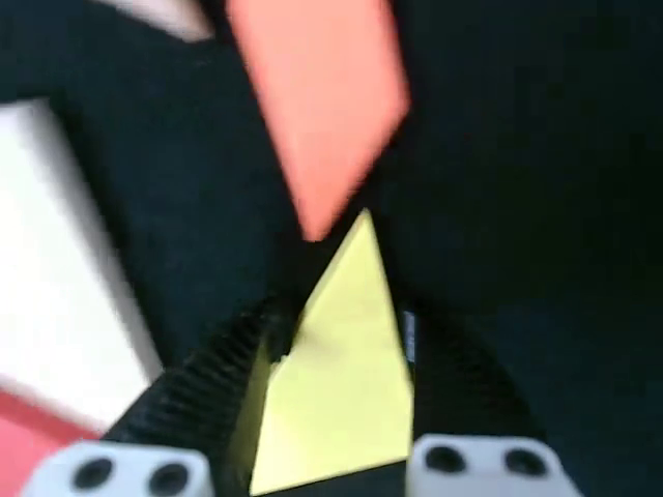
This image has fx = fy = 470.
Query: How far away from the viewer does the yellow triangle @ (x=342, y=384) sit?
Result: Roughly 12.4 centimetres.
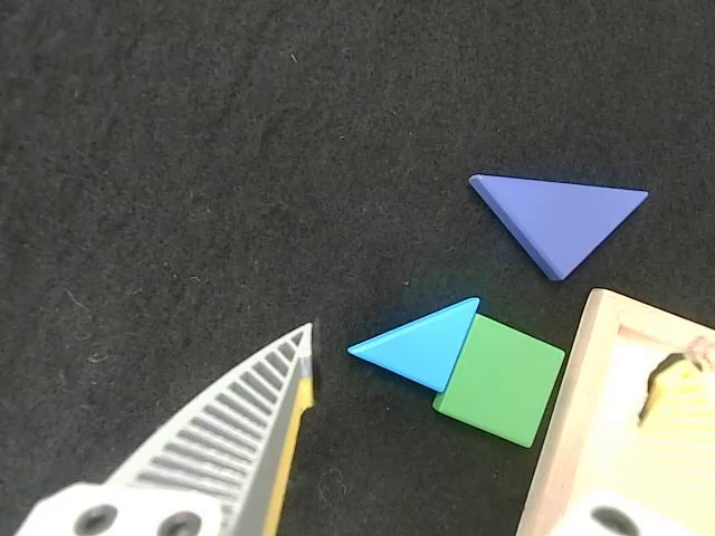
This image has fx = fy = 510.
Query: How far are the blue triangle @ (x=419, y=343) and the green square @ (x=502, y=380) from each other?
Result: Roughly 3.0 centimetres.
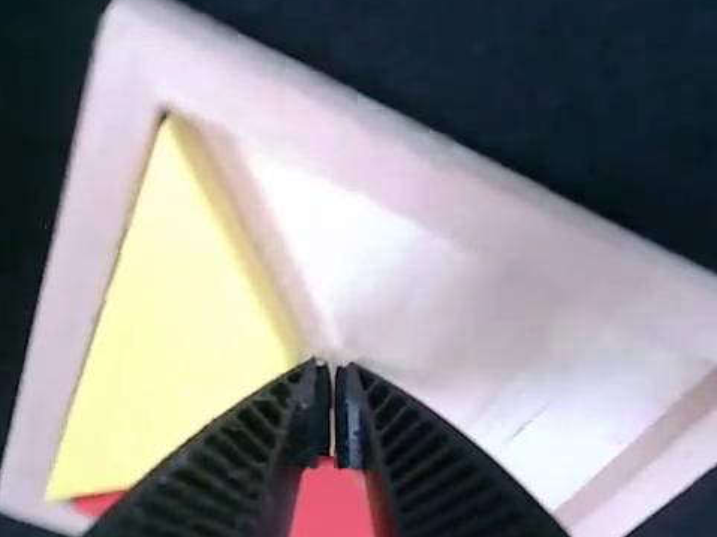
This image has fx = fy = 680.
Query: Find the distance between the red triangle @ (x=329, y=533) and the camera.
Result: Roughly 15.2 centimetres.
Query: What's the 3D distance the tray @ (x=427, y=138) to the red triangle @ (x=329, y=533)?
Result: Roughly 9.5 centimetres.
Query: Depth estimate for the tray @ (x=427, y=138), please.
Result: Roughly 10.5 centimetres.
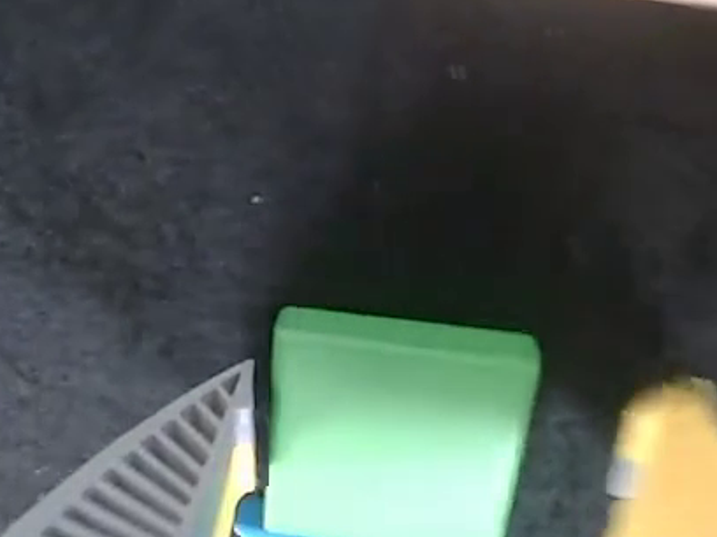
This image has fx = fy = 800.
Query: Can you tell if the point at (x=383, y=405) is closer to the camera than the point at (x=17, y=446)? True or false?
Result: True.
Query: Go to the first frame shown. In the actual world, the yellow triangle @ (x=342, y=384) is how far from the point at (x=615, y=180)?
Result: Roughly 8.0 centimetres.
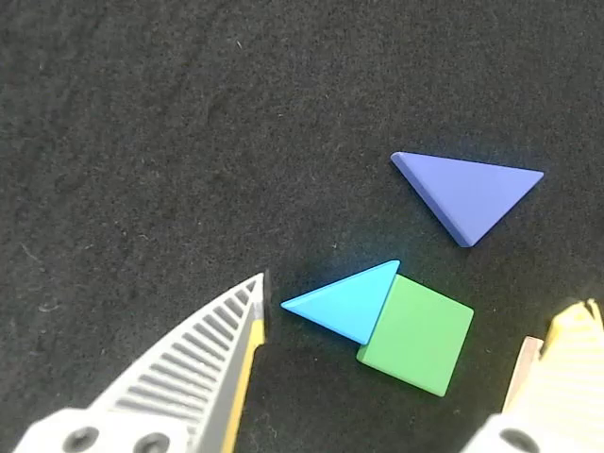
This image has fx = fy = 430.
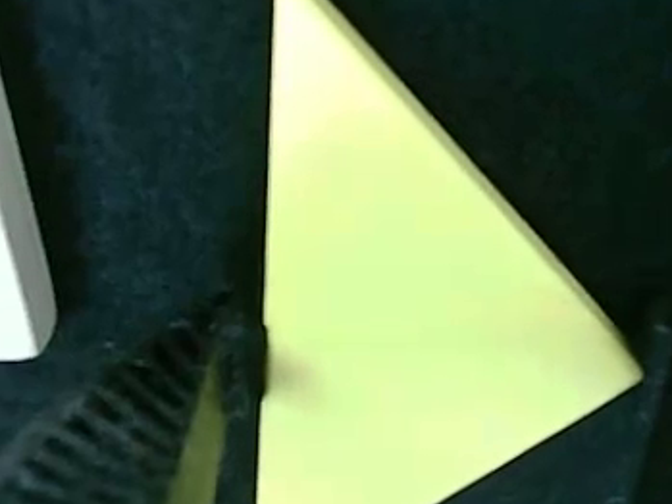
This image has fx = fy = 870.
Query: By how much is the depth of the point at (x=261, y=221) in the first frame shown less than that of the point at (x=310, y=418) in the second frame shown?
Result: 5.8 centimetres.
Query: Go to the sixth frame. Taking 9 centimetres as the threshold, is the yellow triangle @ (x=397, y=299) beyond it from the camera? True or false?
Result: True.
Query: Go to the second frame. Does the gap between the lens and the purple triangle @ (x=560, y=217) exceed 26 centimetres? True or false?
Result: False.
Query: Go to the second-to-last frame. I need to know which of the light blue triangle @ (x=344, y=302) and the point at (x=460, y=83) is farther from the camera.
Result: The point at (x=460, y=83).
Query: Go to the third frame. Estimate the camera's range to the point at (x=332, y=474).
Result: Roughly 14.2 centimetres.
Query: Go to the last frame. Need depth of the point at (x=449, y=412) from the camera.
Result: Roughly 11.9 centimetres.
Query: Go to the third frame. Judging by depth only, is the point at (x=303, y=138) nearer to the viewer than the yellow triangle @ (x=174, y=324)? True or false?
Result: True.
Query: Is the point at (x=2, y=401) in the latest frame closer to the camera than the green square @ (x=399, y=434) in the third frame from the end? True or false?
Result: False.
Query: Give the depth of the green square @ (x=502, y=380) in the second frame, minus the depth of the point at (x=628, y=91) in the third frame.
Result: 6.7 centimetres.
